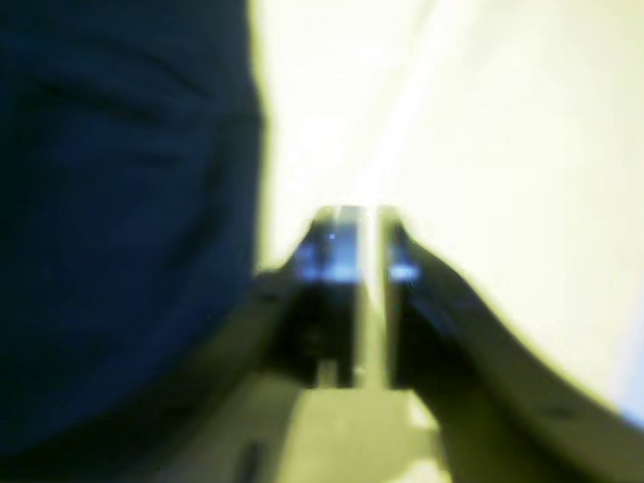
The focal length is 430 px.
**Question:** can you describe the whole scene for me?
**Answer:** it's a very blurry close-up with dark navy fabric filling the left side and a bright, pale yellowish surface on the right. two dark gripper fingers come up from the bottom toward the middle, and there's a bit of light blue at the right edge.

**Question:** Which is at less depth: the point @ (x=39, y=203) or the spot at pixel (x=486, y=263)?
**Answer:** Pretty sure it's the point @ (x=39, y=203).

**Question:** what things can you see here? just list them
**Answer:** dark navy cloth, pale surface, dark gripper fingers

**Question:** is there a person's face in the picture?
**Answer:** no, there isn't one

